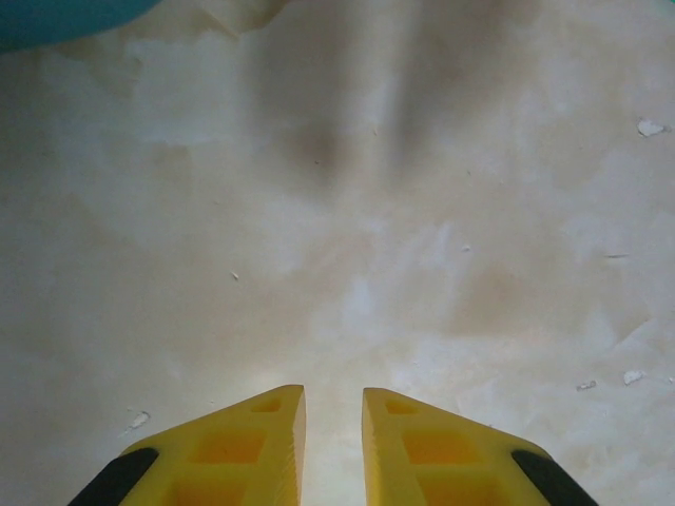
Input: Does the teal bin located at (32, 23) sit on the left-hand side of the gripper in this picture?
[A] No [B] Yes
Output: [B] Yes
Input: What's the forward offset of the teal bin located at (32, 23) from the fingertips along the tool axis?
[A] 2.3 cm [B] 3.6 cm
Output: [B] 3.6 cm
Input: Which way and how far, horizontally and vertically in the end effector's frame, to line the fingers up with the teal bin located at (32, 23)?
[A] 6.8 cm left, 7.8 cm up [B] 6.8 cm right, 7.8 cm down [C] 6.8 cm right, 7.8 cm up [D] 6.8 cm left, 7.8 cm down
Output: [A] 6.8 cm left, 7.8 cm up
